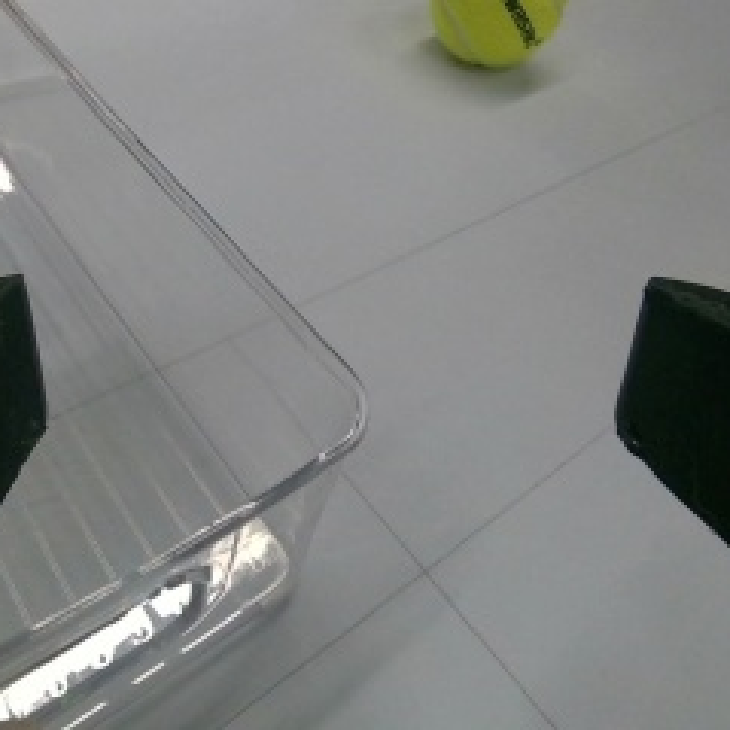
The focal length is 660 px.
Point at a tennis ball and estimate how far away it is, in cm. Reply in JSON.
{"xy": [479, 41], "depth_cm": 31.5}
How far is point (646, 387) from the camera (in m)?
0.089
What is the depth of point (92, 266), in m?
0.219
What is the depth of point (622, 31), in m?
0.395
